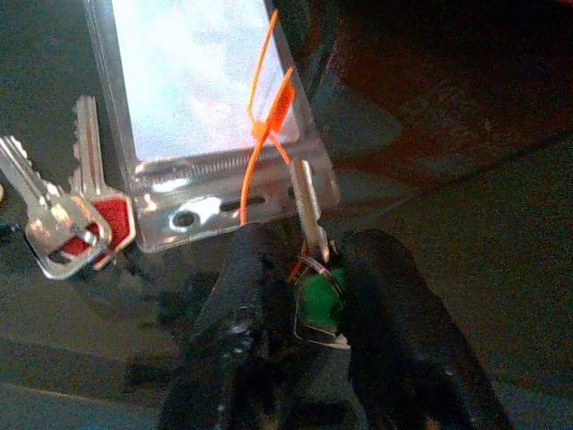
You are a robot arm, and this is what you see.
Of point [420, 275] and point [91, 222], the shallower in depth is point [420, 275].
Between point [455, 340] and the keys located at [315, 269], the one that lies farther from the camera is the keys located at [315, 269].
The estimated depth of point [363, 399] from the camera is 0.073 metres.
